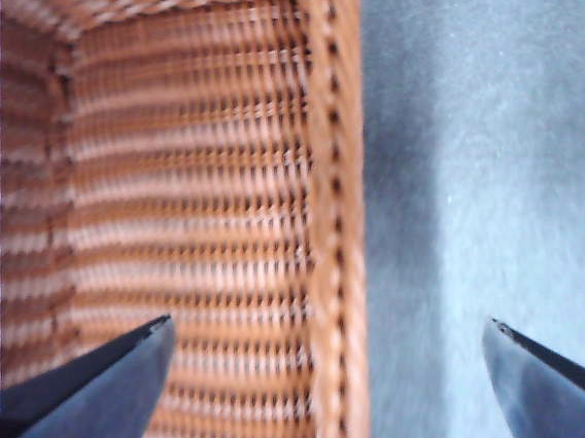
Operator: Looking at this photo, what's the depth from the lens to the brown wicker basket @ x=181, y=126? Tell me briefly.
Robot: I'd estimate 21.6 cm.
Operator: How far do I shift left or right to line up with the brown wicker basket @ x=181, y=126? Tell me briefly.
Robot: 7.2 cm left or so.
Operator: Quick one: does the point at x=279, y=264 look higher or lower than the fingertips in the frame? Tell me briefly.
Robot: The point at x=279, y=264 is higher in the frame.
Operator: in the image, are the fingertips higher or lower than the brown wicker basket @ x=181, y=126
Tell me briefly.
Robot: In the image, the fingertips appear lower than the brown wicker basket @ x=181, y=126.
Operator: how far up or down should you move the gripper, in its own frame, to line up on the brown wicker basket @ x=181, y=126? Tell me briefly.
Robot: Around 4.3 cm up, I think.
